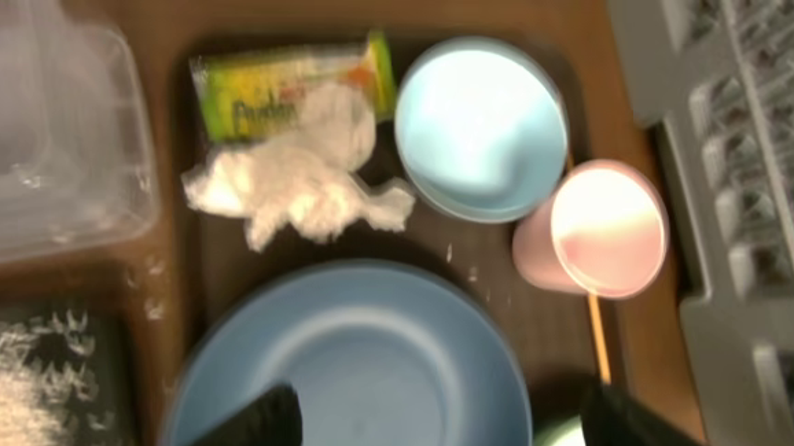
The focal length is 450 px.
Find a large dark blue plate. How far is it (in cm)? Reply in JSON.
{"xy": [388, 350], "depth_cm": 30.2}
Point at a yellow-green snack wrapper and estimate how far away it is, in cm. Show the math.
Position in the image: (250, 84)
Edge pixels: (199, 103), (392, 74)
Apparent size = sqrt((392 - 199)^2 + (103 - 74)^2) = 195 px
Real size: about 12.8 cm
Distance = focal length * real size / apparent size = 450 * 12.8 / 195 = 29.5 cm
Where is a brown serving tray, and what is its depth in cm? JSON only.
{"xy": [540, 317], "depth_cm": 33.3}
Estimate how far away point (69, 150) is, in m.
0.269
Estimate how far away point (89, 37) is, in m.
0.284
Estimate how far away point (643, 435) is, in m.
0.069
